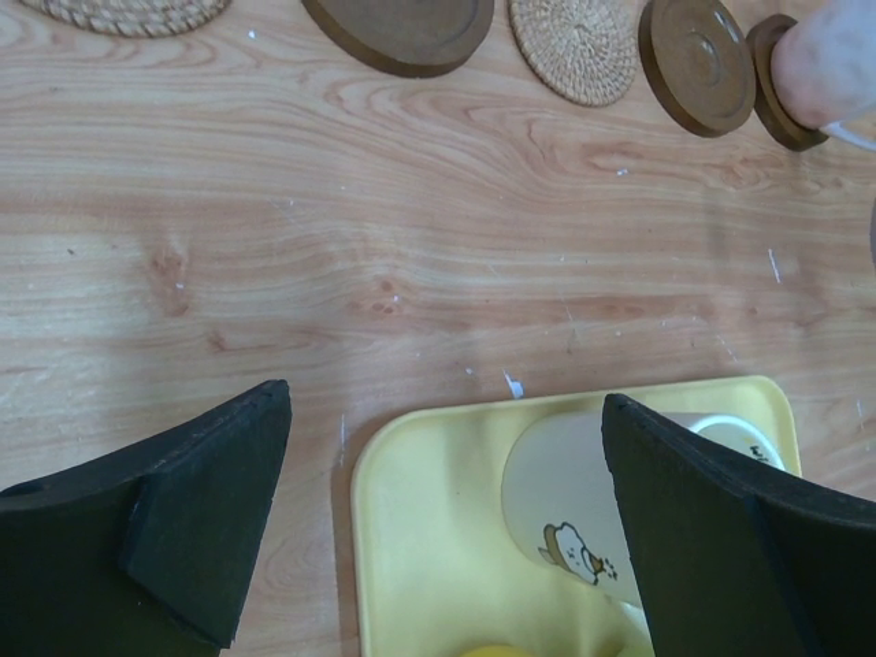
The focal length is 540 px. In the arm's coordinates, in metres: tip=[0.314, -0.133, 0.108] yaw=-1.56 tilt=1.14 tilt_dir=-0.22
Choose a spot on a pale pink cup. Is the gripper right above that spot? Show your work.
Pale pink cup: pixel (826, 55)
Where the gripper would land: (347, 415)
Gap right in the picture ≈ 0.314 m
Gap up in the picture ≈ 0.263 m
Picture right, in the arm's axes = (cos(yaw), sin(yaw)) = (cos(-1.56), sin(-1.56)) = (0.011, -1.000)
Picture up, in the arm's axes = (-sin(yaw), cos(yaw)) = (1.000, 0.011)
Move = gap right × picture right + gap up × picture up = 0.314 × (0.011, -1.000) + 0.263 × (1.000, 0.011) = (0.266, -0.311) m
Target = tip + move = (0.314, -0.133) + (0.266, -0.311) = (0.580, -0.444) m
Length of the move = √(0.266² + (-0.311)²) = 0.409 m
Lined up (within 0.02 m)? 0.409 ≥ 0.02, so no
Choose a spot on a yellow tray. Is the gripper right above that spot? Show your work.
Yellow tray: pixel (445, 582)
Where the gripper would land: (347, 415)
Gap right in the picture ≈ 0.050 m
Gap up in the picture ≈ -0.073 m
Picture right, in the arm's axes = (cos(yaw), sin(yaw)) = (cos(-1.56), sin(-1.56)) = (0.011, -1.000)
Picture up, in the arm's axes = (-sin(yaw), cos(yaw)) = (1.000, 0.011)
Move = gap right × picture right + gap up × picture up = 0.050 × (0.011, -1.000) + (-0.073) × (1.000, 0.011) = (-0.072, -0.051) m
Target = tip + move = (0.314, -0.133) + (-0.072, -0.051) = (0.242, -0.184) m
Length of the move = √((-0.072)² + (-0.051)²) = 0.088 m
Lined up (within 0.02 m)? 0.088 ≥ 0.02, so no
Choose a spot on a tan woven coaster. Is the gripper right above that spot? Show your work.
Tan woven coaster: pixel (576, 44)
Where the gripper would land: (347, 415)
Gap right in the picture ≈ 0.124 m
Gap up in the picture ≈ 0.228 m
Picture right, in the arm's axes = (cos(yaw), sin(yaw)) = (cos(-1.56), sin(-1.56)) = (0.011, -1.000)
Picture up, in the arm's axes = (-sin(yaw), cos(yaw)) = (1.000, 0.011)
Move = gap right × picture right + gap up × picture up = 0.124 × (0.011, -1.000) + 0.228 × (1.000, 0.011) = (0.229, -0.121) m
Target = tip + move = (0.314, -0.133) + (0.229, -0.121) = (0.543, -0.254) m
Length of the move = √(0.229² + (-0.121)²) = 0.259 m
Lined up (within 0.02 m)? 0.259 ≥ 0.02, so no
